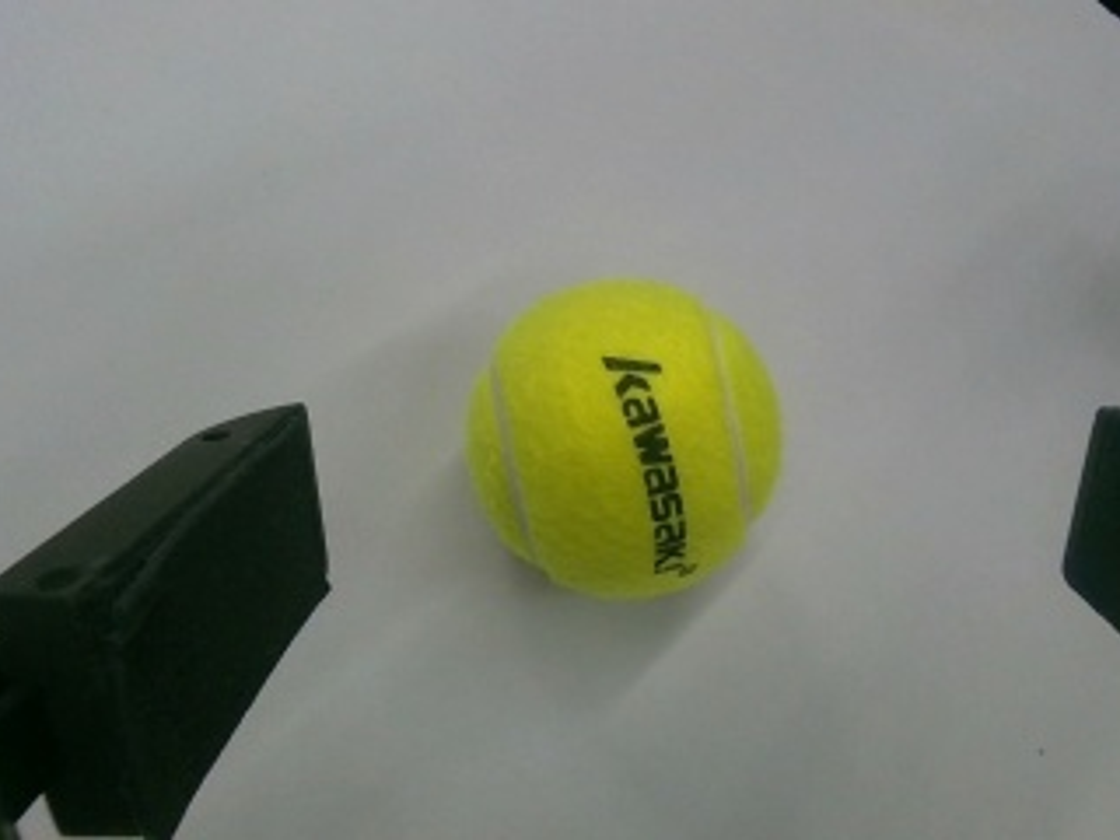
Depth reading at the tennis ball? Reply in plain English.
Around 13.1cm.
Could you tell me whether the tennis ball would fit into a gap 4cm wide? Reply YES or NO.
NO
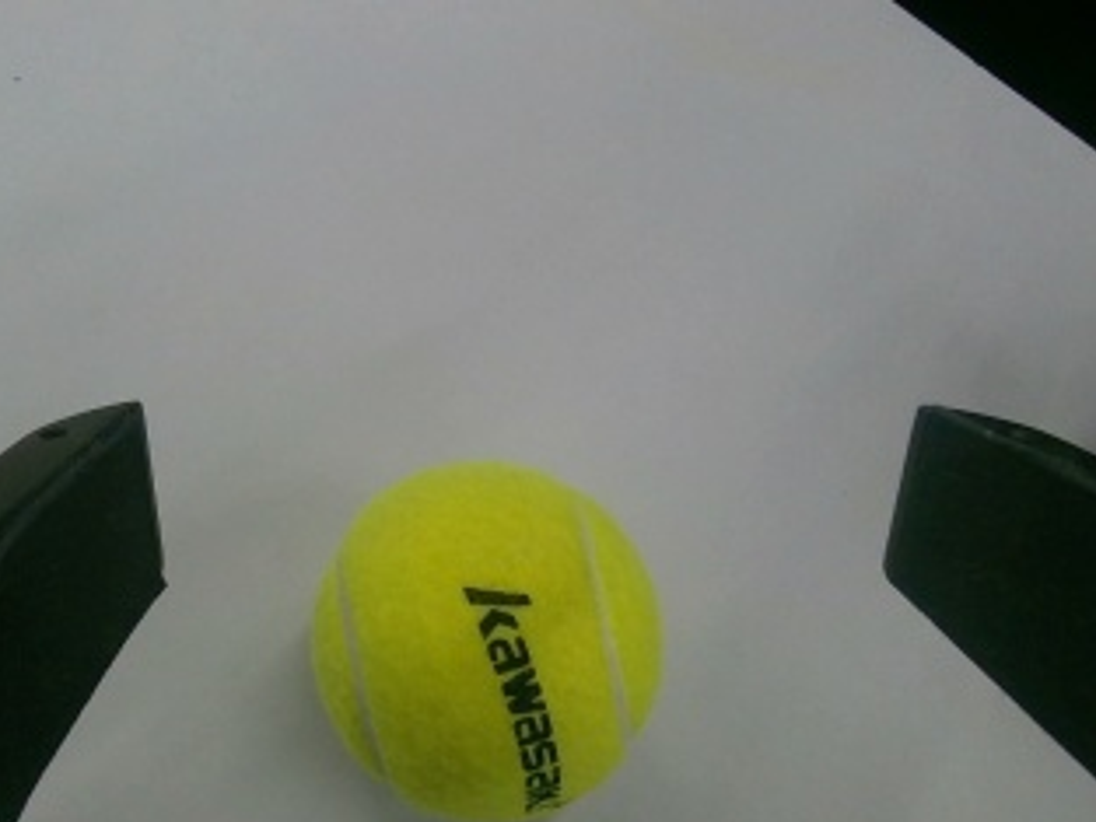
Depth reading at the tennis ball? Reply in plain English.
Around 11.8cm.
